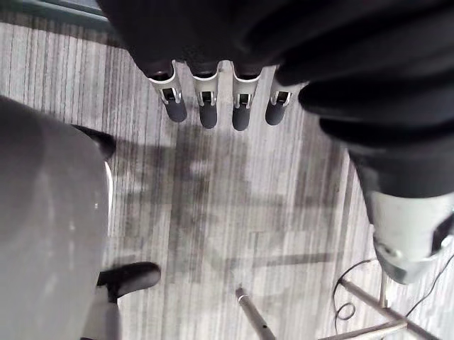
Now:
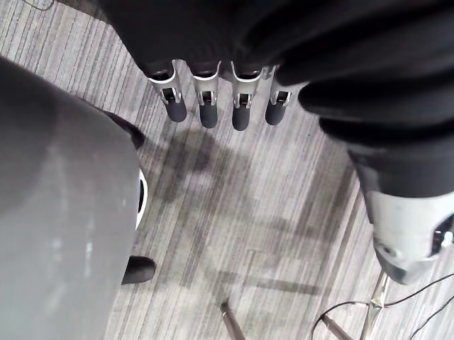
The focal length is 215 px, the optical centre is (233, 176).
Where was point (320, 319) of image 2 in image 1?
[339, 283]
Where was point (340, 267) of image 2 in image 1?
[347, 229]
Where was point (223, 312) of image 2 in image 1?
[239, 298]
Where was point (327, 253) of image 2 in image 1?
[331, 219]
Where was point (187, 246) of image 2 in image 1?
[187, 242]
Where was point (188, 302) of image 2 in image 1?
[201, 296]
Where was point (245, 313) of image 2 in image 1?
[262, 293]
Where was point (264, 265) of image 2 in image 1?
[270, 243]
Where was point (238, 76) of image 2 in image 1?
on the gripper
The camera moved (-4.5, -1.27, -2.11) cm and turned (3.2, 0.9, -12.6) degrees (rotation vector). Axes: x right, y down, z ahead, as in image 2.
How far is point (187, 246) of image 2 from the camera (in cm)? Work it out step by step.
Match in image 1: (187, 242)
Lens distortion: small
Without the rotation = (187, 242) rotated by (-3.2, -0.9, 12.6) degrees = (168, 243)
Parallax in x = 168 − 187 = -19 px
Pixels from centre = 168 − 233 = -65 px
Depth = (focal length × move right − pixels from centre × move ahead) / parallax = (215 × (-4.5) − (-65) × (-2.11)) / (-19) = (-967.5 − 137.15) / (-19) = -1104.65 / (-19) = 58.1 cm
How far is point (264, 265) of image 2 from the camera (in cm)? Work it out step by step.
Match in image 1: (270, 243)
Lens distortion: small
Without the rotation = (270, 243) rotated by (-3.2, -0.9, 12.6) degrees = (250, 262)
Parallax in x = 250 − 264 = -14 px
Pixels from centre = 250 − 233 = 17 px
Depth = (focal length × move right − pixels from centre × move ahead) / parallax = (215 × (-4.5) − 17 × (-2.11)) / (-14) = (-967.5 − (-35.87)) / (-14) = -931.63 / (-14) = 66.5 cm
